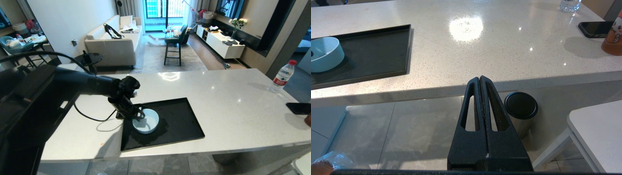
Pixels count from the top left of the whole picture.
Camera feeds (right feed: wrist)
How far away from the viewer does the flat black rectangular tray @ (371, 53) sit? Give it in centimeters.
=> Around 47.9 cm.
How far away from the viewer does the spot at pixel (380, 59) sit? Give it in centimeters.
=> Around 45.8 cm.
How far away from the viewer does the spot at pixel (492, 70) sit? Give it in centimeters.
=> Around 40.6 cm.
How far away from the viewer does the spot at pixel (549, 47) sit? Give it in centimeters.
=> Around 45.4 cm.
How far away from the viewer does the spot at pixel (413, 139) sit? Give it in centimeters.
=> Around 116.0 cm.
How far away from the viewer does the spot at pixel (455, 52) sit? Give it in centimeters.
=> Around 46.3 cm.
